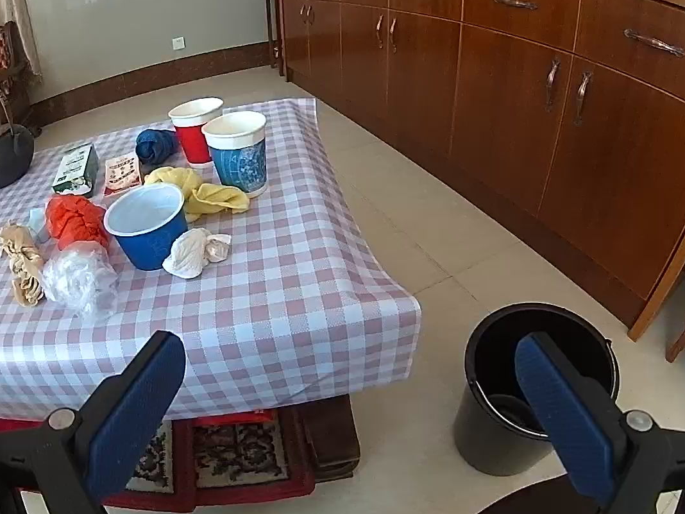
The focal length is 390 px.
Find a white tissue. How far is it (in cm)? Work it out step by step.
Pixel: (194, 248)
Endpoints: (184, 232), (205, 265)
Size in the image = √((205 - 184)² + (265 - 232)²) = 39 px
True size ≈ 3.4 cm
Depth = focal length × true size / size in the image = 390 × 3.4 / 39 = 34.0 cm
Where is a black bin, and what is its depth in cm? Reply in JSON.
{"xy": [497, 433], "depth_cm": 44.9}
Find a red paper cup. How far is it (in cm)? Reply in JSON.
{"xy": [194, 114], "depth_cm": 45.2}
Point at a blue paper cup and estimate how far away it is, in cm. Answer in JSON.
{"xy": [144, 219], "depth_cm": 35.9}
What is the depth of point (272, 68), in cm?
270.1
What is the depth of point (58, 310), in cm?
29.3
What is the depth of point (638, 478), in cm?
4.6
